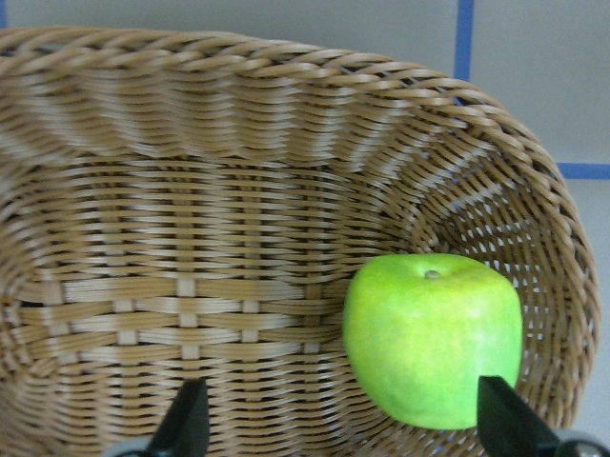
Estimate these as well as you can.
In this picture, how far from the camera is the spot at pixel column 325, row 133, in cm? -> 21.3 cm
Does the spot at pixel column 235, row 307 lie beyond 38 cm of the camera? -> no
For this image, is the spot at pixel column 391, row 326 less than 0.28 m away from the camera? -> yes
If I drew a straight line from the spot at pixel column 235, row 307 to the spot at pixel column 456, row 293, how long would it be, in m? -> 0.113 m
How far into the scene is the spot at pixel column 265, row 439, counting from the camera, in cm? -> 24.9 cm
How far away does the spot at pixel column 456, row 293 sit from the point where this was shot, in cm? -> 18.6 cm
